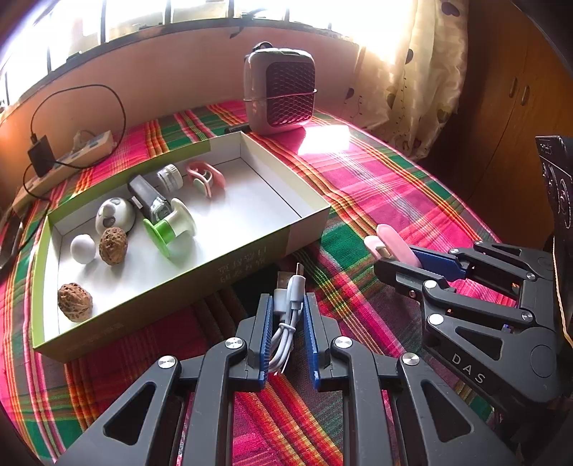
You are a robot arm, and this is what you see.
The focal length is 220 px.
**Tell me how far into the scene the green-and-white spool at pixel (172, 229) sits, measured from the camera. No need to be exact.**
14 centimetres from the camera.

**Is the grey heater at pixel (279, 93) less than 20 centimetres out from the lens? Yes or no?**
no

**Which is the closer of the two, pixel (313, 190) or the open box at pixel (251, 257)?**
The open box at pixel (251, 257) is closest.

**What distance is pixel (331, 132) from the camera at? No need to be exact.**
Around 33 centimetres.

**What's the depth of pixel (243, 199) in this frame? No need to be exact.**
About 20 centimetres from the camera.

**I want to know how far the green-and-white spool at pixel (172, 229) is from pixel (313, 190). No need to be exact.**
Roughly 11 centimetres in a straight line.

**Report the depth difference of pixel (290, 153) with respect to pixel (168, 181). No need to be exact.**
Pixel (290, 153) is 9 centimetres farther back.

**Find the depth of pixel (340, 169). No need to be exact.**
Its depth is about 25 centimetres.

